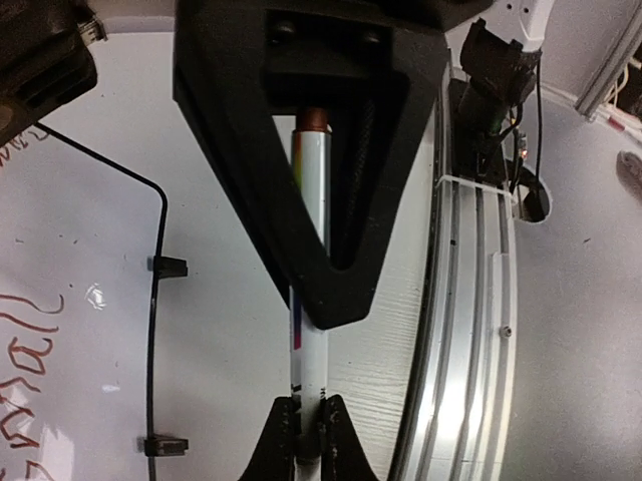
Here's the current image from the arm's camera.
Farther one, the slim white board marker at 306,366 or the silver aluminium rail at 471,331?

the silver aluminium rail

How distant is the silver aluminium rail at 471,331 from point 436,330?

3.6 cm

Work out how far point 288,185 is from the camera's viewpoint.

7.1 cm

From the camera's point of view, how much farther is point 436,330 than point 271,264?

19.0 cm

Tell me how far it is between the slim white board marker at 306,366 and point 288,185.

4.7 cm

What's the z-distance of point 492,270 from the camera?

30.8 cm

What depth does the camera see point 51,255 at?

20.3 cm

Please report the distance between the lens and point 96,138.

39.6 cm

